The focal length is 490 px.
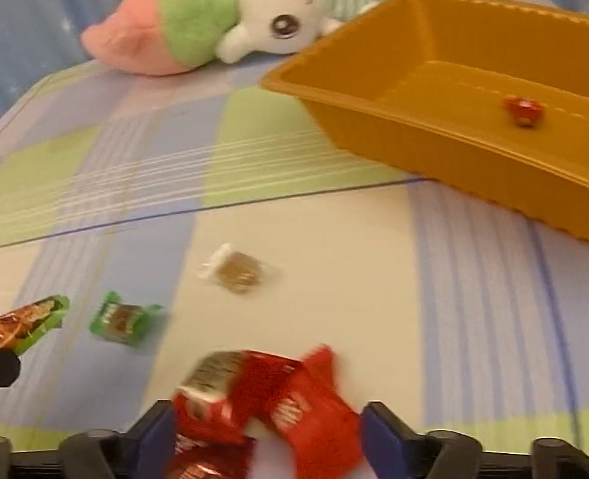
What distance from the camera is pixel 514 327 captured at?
232mm

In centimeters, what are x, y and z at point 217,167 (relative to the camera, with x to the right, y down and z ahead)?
(-6.0, -5.8, 39.0)

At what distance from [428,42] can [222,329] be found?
0.325m

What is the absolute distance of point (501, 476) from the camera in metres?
0.077

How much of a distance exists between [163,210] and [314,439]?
23.4 centimetres

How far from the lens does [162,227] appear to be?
1.166ft

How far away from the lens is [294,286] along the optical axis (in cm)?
28.7

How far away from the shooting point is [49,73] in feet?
2.650

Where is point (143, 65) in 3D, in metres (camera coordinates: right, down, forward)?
(-0.171, -0.204, 0.531)

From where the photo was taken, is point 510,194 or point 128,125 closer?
point 510,194

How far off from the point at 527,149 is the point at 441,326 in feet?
0.325

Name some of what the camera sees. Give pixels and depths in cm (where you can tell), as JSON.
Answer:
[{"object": "crinkly green wrapper", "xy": [124, 322], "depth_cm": 27.9}, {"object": "clear wrapper", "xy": [236, 272]}, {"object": "soft plush rabbit", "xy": [256, 8], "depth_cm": 47.8}]

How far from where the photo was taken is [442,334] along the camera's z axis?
0.787 feet

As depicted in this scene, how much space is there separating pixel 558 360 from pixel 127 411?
22.7 centimetres

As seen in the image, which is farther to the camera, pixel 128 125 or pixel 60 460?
pixel 128 125

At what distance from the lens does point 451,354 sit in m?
0.231

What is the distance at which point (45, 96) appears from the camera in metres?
0.668

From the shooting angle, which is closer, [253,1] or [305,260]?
[305,260]
